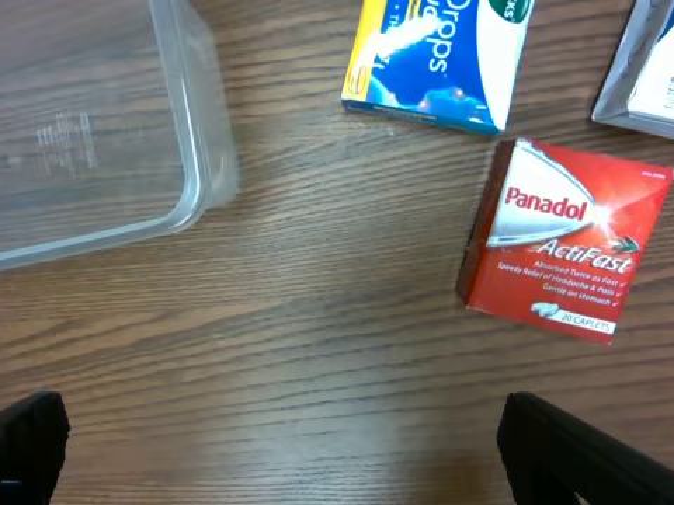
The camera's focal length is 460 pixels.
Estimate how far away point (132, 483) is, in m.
0.315
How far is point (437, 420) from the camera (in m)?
0.268
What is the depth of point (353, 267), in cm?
26.7
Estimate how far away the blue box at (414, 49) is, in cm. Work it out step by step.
Actual span ≈ 7.6 cm
Edges: (357, 39), (516, 68)
Span in pixels = sqrt((516 - 357)^2 + (68 - 39)^2) = 162 px
Distance from the camera = focal length * actual span / span in pixels = 460 * 7.6 / 162 = 21.6 cm
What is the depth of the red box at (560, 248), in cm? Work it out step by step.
Actual span ≈ 8.5 cm
Edges: (540, 325), (586, 154)
Span in pixels = sqrt((586 - 540)^2 + (325 - 154)^2) = 177 px
Distance from the camera = focal length * actual span / span in pixels = 460 * 8.5 / 177 = 22.1 cm
